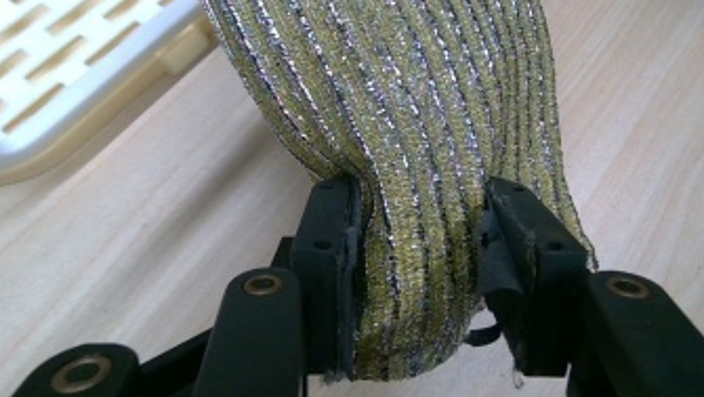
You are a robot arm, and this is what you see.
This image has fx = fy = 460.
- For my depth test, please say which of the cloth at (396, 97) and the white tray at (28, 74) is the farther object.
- The white tray
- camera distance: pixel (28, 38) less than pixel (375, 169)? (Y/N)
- N
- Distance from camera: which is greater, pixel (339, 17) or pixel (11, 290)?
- Pixel (11, 290)
